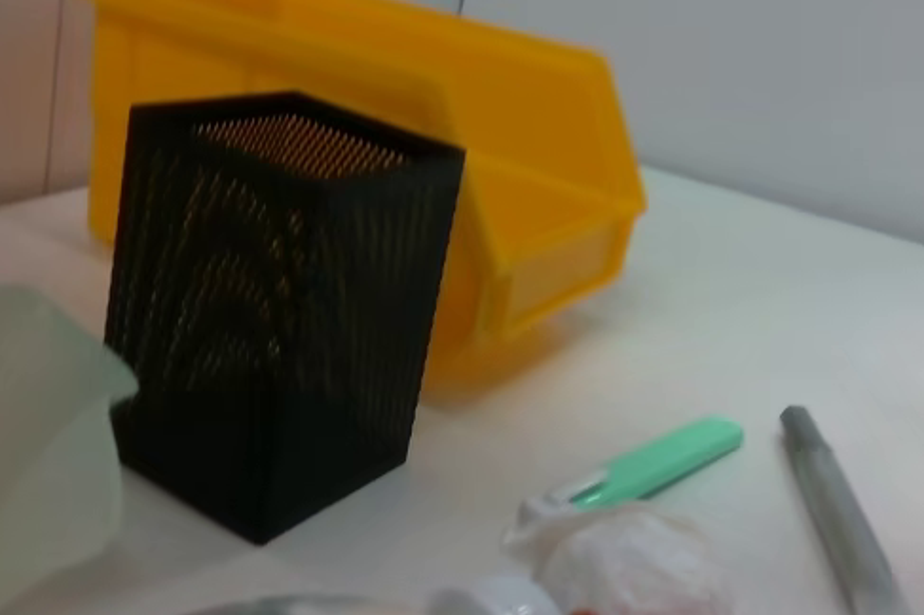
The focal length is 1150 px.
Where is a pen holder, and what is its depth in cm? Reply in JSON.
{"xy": [279, 302], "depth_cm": 30.1}
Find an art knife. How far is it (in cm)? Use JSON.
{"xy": [647, 465], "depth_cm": 38.5}
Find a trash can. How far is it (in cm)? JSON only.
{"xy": [524, 143], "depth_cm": 52.0}
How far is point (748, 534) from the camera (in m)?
0.373
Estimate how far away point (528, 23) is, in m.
0.864
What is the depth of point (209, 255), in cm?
31.1
